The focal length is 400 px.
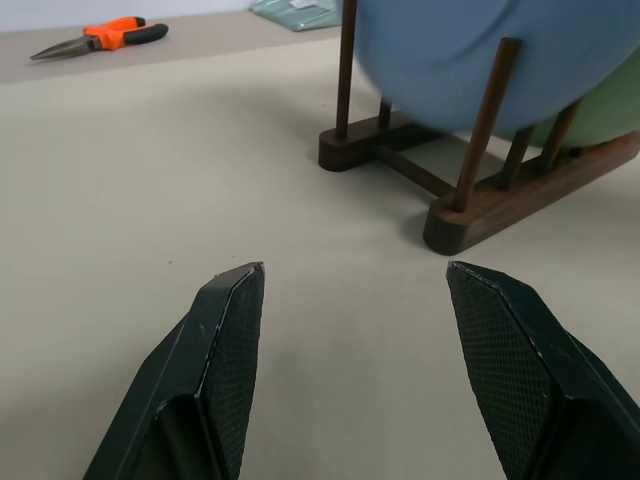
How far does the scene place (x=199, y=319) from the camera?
2.79 inches

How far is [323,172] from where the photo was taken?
0.849 ft

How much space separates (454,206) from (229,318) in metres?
0.157

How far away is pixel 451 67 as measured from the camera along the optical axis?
17.9 cm

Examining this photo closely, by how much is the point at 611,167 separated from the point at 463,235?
16.0 cm

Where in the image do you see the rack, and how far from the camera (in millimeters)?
[480, 206], 208 millimeters

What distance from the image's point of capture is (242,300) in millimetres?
83

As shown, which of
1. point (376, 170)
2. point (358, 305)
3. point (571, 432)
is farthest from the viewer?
point (376, 170)

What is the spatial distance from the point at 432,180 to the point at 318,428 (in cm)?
16.2

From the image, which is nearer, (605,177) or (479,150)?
(479,150)

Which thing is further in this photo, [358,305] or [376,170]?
[376,170]

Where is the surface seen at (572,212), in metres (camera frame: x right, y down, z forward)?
(0.153, -0.018, 0.237)

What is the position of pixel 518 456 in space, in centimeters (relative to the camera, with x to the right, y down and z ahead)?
(3.5, 3.8, 6.9)

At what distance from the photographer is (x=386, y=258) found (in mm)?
197

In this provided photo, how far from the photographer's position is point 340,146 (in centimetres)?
25.2

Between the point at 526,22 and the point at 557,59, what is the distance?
0.72 inches

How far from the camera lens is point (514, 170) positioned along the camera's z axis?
211mm

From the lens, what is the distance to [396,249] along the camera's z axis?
203 millimetres
